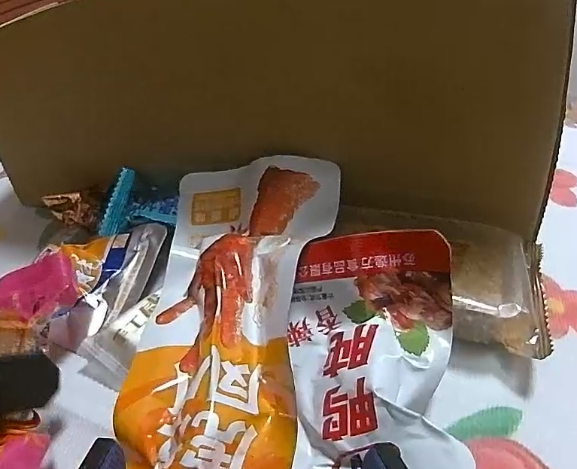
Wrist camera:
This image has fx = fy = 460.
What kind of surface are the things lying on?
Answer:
They are on a white surface with a colourful floral pattern.
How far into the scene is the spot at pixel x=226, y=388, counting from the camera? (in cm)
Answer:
roughly 12.3 centimeters
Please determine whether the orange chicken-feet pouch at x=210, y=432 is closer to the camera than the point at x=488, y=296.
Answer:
yes
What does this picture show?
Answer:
Several packaged snacks, including an orange and white pouch with a chicken foot on it and a red and white pouch with Chinese writing, lie in front of an open cardboard box.
